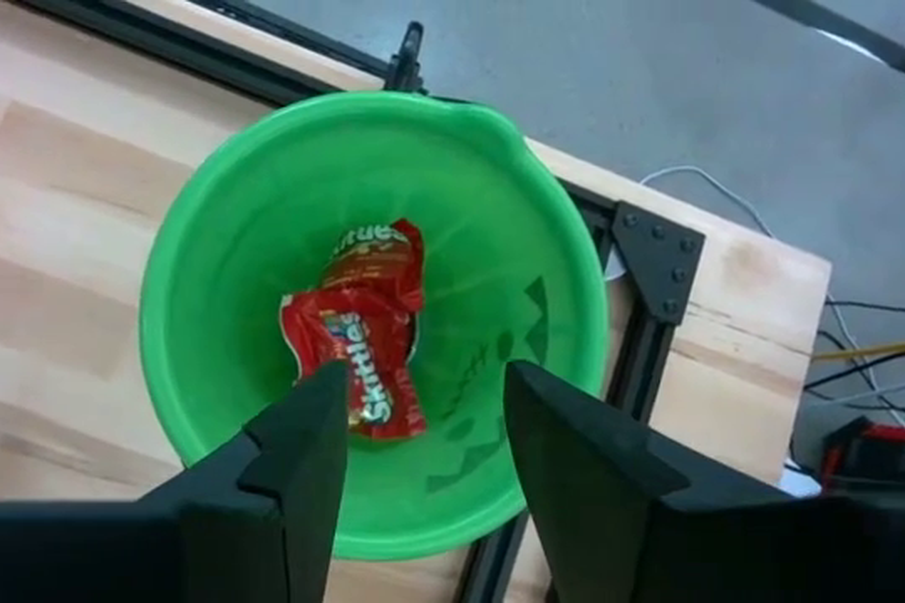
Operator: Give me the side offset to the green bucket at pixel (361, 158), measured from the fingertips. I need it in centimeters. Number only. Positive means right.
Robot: -2
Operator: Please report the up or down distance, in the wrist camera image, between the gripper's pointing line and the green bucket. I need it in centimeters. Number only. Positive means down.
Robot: -3
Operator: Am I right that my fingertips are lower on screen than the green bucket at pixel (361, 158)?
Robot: yes
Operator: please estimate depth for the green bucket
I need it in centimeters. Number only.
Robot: 23
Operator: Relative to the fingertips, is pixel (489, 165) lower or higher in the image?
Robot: higher
